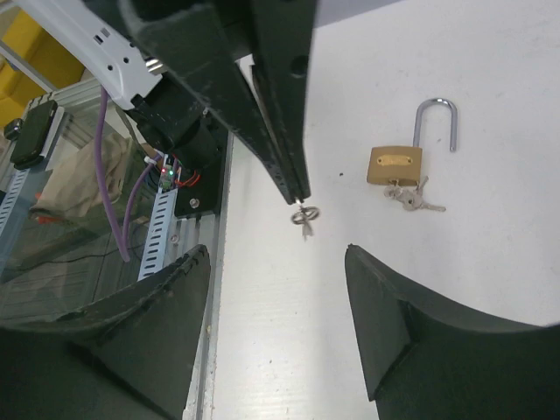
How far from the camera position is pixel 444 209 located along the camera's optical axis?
13.93 inches

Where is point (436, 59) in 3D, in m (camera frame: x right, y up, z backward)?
(0.209, 0.207, -0.456)

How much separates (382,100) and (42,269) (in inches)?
28.63

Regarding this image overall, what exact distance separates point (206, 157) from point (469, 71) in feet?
1.19

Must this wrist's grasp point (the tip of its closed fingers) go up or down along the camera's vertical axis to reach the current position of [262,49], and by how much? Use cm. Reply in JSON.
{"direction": "up", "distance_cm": 6.8}

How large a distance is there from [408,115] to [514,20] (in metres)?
0.20

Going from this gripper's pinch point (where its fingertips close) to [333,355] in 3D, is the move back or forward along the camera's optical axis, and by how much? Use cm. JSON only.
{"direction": "forward", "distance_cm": 17.5}

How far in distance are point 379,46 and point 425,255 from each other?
333 mm

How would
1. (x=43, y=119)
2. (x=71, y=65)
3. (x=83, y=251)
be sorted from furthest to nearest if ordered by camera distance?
(x=71, y=65) → (x=83, y=251) → (x=43, y=119)

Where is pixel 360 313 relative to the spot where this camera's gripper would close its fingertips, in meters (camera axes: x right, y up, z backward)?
(0.030, -0.018, 0.029)

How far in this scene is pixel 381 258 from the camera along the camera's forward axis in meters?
0.35

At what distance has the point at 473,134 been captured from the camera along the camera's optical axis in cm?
38.5

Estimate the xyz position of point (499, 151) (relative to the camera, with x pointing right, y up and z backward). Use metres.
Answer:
(0.236, 0.066, -0.365)

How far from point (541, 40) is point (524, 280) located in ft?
1.02

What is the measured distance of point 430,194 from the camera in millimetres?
368

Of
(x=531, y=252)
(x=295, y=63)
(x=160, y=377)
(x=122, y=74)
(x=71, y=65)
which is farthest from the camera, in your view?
(x=71, y=65)

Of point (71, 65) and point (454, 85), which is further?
point (71, 65)

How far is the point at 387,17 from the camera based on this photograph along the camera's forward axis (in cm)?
52.9

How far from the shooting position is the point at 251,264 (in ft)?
1.32

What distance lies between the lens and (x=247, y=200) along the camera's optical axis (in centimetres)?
45.0

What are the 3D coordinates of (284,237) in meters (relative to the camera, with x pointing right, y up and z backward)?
(0.004, -0.030, -0.404)

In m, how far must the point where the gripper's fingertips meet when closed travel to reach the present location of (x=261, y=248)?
0.26

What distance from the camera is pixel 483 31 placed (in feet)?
1.48

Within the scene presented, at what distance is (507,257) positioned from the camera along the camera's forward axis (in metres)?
0.31

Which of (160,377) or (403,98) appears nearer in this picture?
(160,377)

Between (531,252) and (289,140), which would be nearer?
(289,140)

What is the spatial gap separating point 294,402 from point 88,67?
15.38 inches
